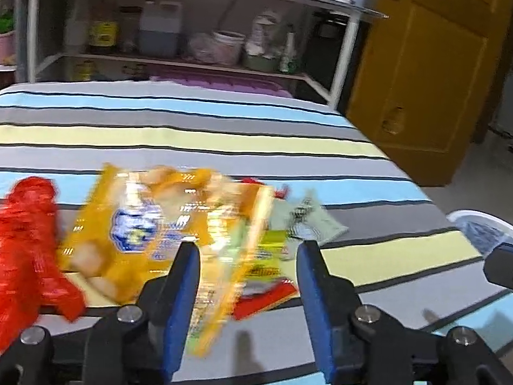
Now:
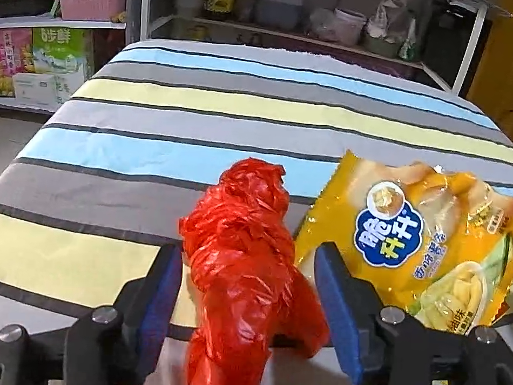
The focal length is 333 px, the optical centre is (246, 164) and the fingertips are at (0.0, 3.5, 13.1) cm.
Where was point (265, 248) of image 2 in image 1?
[31, 241]
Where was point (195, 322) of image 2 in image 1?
out of view
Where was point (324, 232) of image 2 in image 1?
[90, 229]
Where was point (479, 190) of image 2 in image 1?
[215, 182]
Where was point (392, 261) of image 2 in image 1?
[137, 247]
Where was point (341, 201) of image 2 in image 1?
[103, 204]
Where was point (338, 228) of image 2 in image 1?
[100, 225]
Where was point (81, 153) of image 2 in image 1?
out of view
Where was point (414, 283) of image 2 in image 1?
[152, 264]
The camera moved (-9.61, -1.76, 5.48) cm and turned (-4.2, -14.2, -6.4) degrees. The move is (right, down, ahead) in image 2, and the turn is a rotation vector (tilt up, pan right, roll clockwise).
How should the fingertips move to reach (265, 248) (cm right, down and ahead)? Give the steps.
Same point in image 1: (31, 241)
Lens distortion: too large to triangulate
Depth ~ 13.0 cm
Right of the camera = (x - centre x) * depth / focal length = (265 - 246) * 13.0 / 333 = 0.7 cm
Down from the camera = (y - centre y) * depth / focal length = (248 - 164) * 13.0 / 333 = 3.3 cm
Offset = (right, down, depth) - fingertips = (0.7, 3.3, 13.0) - (0.0, 3.5, 13.1) = (0.7, -0.2, -0.1) cm
Would the fingertips close on that exact spot? yes
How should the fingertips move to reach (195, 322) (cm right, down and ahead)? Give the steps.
Same point in image 1: out of view, so can't triangulate
Depth ~ 14.0 cm
Right of the camera ~ -2.4 cm
Down from the camera ~ 7.3 cm
Offset = (right, down, depth) - fingertips = (-2.4, 7.3, 14.0) - (0.0, 3.5, 13.1) = (-2.4, 3.8, 0.9) cm
Would the fingertips close on that exact spot? no
